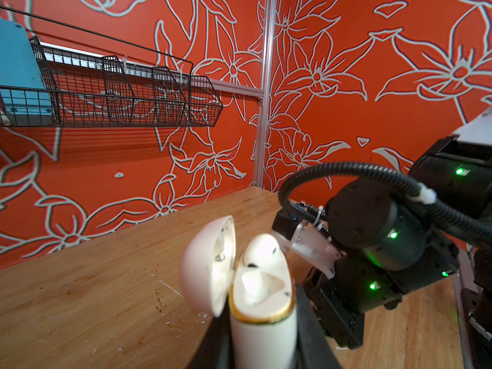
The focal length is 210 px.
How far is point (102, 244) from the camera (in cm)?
49.7
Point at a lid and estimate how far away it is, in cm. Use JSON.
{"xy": [206, 267], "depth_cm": 6.9}
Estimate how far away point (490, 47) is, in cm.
51.0
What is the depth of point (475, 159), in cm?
19.2
